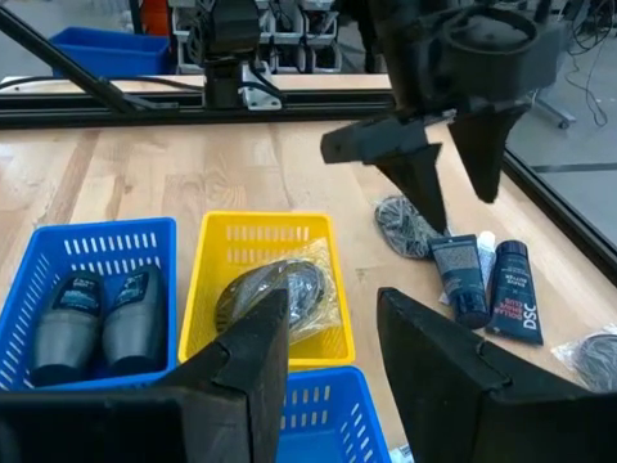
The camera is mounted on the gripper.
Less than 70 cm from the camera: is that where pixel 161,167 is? Yep
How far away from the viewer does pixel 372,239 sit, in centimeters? 44.4 cm
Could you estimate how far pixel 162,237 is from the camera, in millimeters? 355 mm
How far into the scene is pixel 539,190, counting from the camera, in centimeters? 52.0 cm
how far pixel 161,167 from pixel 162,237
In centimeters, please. 18.5 cm
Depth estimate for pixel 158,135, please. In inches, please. 22.4 in
